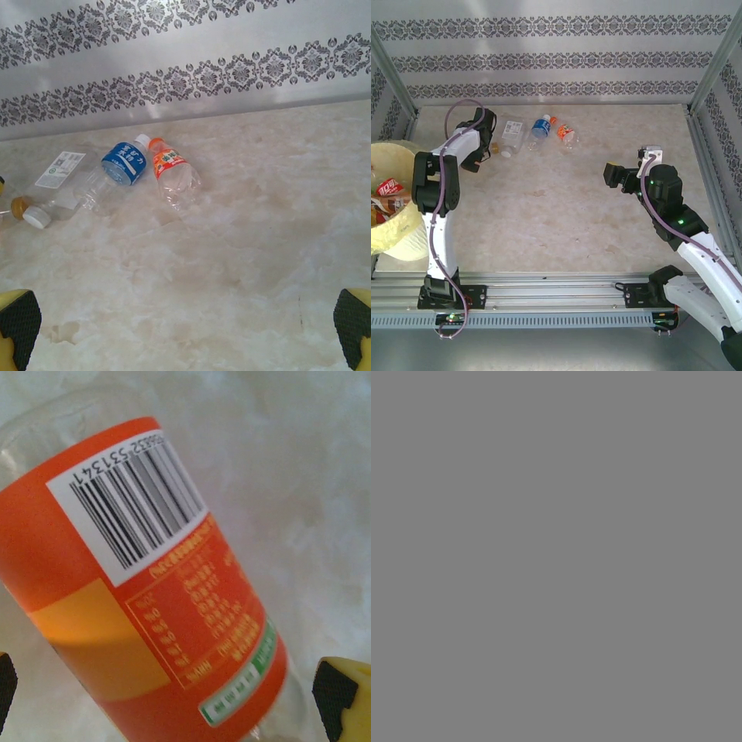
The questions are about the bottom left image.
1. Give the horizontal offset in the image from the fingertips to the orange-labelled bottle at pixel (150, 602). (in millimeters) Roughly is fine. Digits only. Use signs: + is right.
-3
